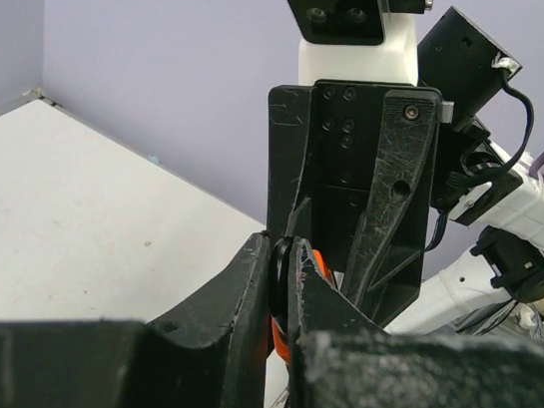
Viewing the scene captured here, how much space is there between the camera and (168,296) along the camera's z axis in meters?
0.687

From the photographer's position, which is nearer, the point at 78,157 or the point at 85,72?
the point at 78,157

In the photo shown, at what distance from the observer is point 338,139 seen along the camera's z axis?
0.204 m

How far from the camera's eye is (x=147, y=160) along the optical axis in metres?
0.893

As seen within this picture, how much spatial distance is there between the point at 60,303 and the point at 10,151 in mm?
330

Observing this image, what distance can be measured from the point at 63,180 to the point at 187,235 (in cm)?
23.9

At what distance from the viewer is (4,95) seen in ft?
2.879

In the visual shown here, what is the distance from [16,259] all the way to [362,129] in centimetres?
62.7

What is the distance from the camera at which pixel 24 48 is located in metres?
0.857

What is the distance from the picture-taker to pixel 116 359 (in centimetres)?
3.4

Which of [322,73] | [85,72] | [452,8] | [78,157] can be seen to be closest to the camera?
[322,73]

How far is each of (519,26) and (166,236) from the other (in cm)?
66.1

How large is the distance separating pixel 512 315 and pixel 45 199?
3.272 feet

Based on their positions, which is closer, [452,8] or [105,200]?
[452,8]

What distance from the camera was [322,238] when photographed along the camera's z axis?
224 millimetres

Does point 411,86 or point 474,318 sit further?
point 474,318

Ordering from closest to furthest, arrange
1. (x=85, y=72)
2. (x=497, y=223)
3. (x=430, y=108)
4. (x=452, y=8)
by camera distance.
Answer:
(x=430, y=108)
(x=452, y=8)
(x=497, y=223)
(x=85, y=72)

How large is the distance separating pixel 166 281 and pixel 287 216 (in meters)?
0.563

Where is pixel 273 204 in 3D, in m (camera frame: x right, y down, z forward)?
(0.001, 0.000, 0.195)

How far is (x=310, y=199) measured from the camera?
0.200 meters

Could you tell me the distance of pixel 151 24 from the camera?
2.575ft

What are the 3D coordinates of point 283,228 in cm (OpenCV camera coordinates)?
(0.6, 1.1, 19.0)

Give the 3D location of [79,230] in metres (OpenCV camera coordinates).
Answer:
(-0.313, 0.044, 0.722)
